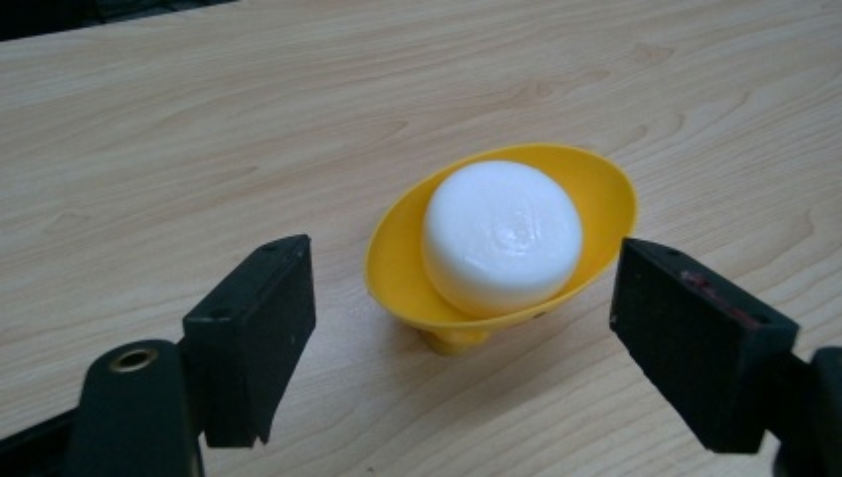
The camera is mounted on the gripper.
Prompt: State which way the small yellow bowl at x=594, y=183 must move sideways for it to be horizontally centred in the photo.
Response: Left

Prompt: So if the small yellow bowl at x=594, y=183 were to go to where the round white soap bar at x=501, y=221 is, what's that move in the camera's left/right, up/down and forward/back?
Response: 5.1 cm left, then 1.9 cm down, then 3.5 cm back

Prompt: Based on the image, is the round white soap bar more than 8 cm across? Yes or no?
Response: No

